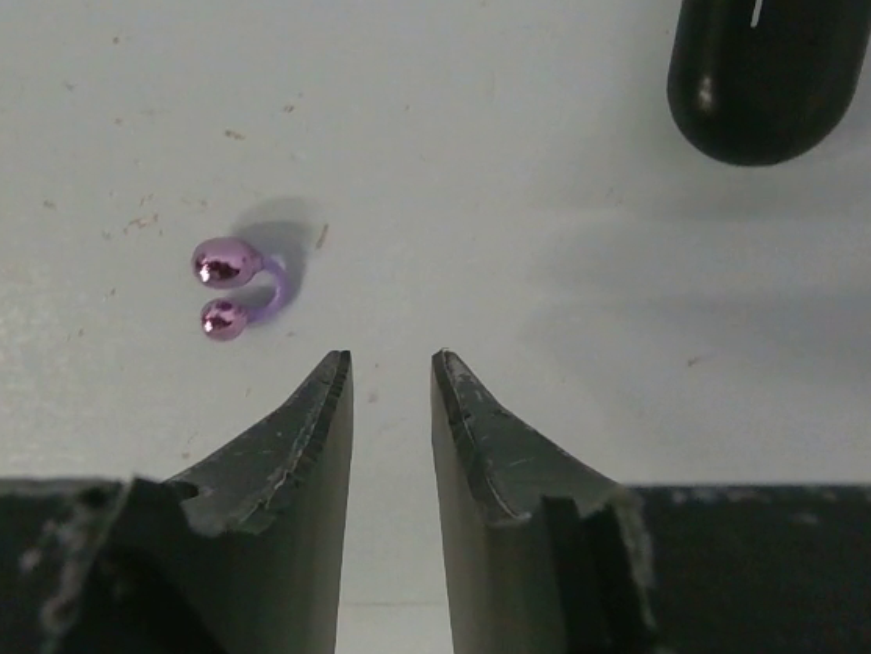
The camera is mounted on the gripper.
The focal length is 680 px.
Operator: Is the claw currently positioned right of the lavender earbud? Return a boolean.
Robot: True
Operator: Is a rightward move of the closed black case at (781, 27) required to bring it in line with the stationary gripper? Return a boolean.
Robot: False
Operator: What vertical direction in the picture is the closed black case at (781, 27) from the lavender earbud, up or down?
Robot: up
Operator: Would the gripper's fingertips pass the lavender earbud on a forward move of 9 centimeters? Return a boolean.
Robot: True
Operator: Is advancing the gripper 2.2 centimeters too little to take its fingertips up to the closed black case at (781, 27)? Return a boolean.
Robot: True
